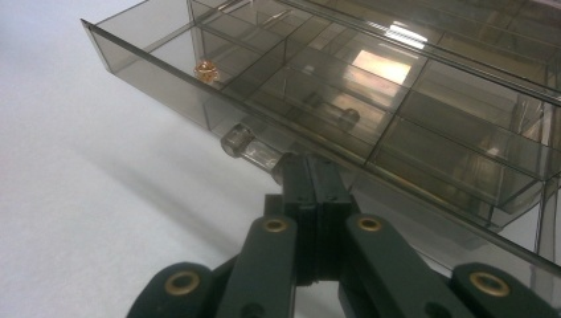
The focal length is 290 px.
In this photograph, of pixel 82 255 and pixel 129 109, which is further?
pixel 129 109

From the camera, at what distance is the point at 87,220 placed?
0.18 meters

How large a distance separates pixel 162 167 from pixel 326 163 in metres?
0.15

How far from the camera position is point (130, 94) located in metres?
0.26

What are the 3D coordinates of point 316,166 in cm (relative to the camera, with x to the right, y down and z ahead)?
(1.2, 0.2, 9.5)

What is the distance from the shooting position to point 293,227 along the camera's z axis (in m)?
0.07

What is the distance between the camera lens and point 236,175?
0.688 ft

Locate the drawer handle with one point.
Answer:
[248, 145]

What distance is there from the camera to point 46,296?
154mm

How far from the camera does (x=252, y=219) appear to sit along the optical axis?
189 millimetres

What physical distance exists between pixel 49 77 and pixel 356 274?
31.7 cm

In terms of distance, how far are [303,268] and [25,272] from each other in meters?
0.17

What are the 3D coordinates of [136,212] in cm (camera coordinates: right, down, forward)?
(-9.3, 3.5, 18.7)

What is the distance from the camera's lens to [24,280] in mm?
158

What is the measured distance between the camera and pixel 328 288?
16.5cm

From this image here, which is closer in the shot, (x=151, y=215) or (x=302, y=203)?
(x=302, y=203)

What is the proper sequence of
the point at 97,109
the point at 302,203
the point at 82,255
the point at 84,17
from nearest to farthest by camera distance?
the point at 302,203 → the point at 82,255 → the point at 97,109 → the point at 84,17

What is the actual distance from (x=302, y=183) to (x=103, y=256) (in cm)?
14.6
